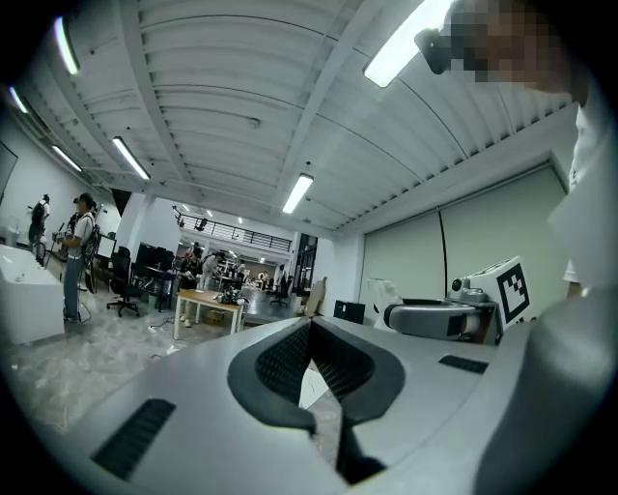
Operator: Check whether the distance from the camera to the spot at pixel (264, 281) exceeds 10 metres.
[a] Yes
[b] No
Robot: [b]
Operator: Identify the one closer to the camera: the spot at pixel (273, 319) or the spot at pixel (237, 325).
[a] the spot at pixel (237, 325)
[b] the spot at pixel (273, 319)
Robot: [a]
Operator: Find the depth of the spot at pixel (257, 164).
[a] 2.17 metres
[b] 1.00 metres
Robot: [a]
Operator: Relative to the spot at pixel (345, 133), how far back does the spot at pixel (305, 300) sit?
[a] 1.90 metres
[b] 0.98 metres
[c] 3.68 metres
[d] 0.51 metres
Robot: [c]
